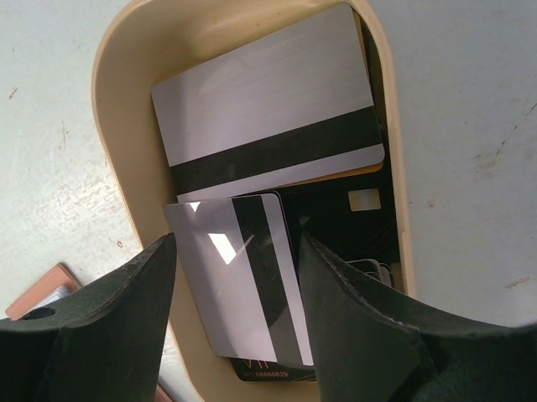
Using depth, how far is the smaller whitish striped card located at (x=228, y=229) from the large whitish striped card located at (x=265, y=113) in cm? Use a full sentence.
Measured point to point, the smaller whitish striped card located at (x=228, y=229) and the large whitish striped card located at (x=265, y=113) are 5.1 centimeters apart.

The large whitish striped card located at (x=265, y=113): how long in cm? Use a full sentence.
In the real world, the longest dimension of the large whitish striped card located at (x=265, y=113) is about 8.4 centimeters.

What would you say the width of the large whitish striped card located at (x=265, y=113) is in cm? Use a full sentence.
The real-world width of the large whitish striped card located at (x=265, y=113) is close to 5.4 centimeters.

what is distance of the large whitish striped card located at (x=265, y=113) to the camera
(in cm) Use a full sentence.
The distance from the camera to the large whitish striped card located at (x=265, y=113) is 13.5 centimeters.

